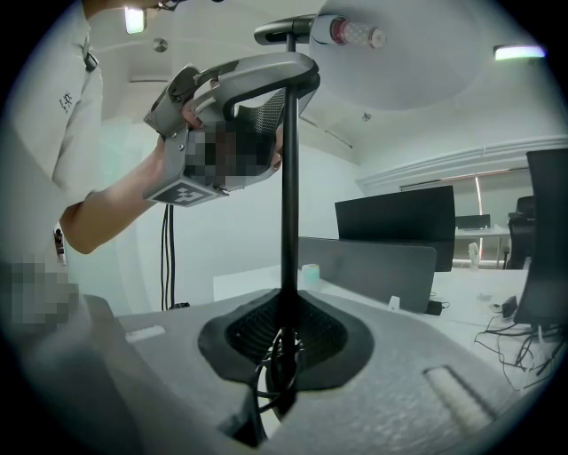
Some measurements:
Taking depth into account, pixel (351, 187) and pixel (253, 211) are 2.37 meters apart.
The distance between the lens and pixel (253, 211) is 1.68 meters.
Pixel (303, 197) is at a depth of 2.10 meters.
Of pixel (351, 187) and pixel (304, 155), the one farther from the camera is pixel (351, 187).
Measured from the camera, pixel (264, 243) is 1.73 meters away.
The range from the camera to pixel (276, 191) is 1.86 meters.
